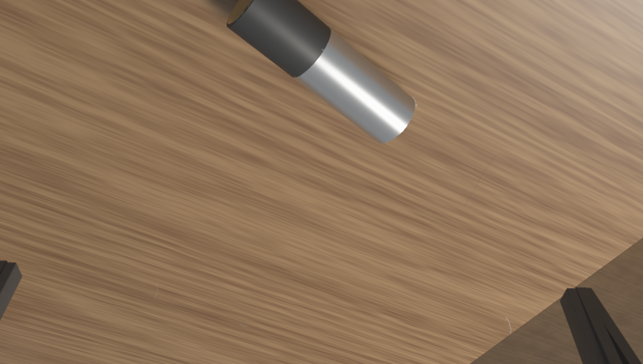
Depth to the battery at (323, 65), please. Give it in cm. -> about 18.9 centimeters
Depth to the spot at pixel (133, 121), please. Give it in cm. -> about 23.0 centimeters
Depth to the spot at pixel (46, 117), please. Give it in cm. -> about 22.9 centimeters
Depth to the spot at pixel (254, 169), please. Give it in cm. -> about 24.6 centimeters
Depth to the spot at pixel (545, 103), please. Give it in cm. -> about 22.2 centimeters
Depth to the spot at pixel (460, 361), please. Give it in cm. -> about 34.5 centimeters
